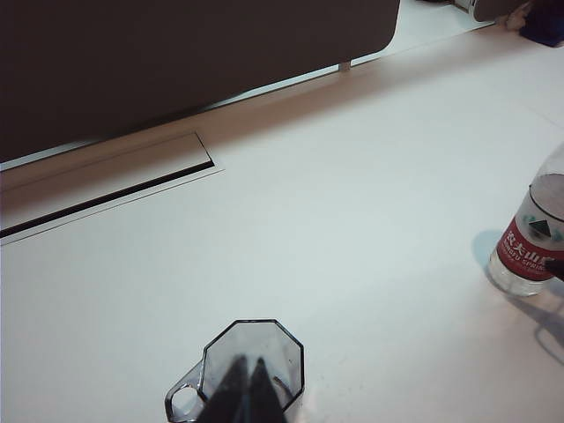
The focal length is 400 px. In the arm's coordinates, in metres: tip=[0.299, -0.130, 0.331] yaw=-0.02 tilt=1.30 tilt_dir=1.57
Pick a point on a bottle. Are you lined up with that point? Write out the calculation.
Bottle: at (531, 242)
Spot straight below the gripper: below the picture
Error right in the picture ≈ 0.226 m
Error up in the picture ≈ 0.219 m
Picture right, in the arm's axes = (cos(yaw), sin(yaw)) = (cos(-0.02), sin(-0.02)) = (1.000, -0.020)
Picture up, in the arm's axes = (-sin(yaw), cos(yaw)) = (0.020, 1.000)
Move = error right · picture right + error up · picture up = 0.226 · (1.000, -0.020) + 0.219 · (0.020, 1.000) = (0.230, 0.214) m
Target = tip + move = (0.299, -0.130) + (0.230, 0.214) = (0.529, 0.084) m
Distance to move = √(0.230² + 0.214²) = 0.314 m
Lined up (within 0.02 m)? 0.314 ≥ 0.02, so no
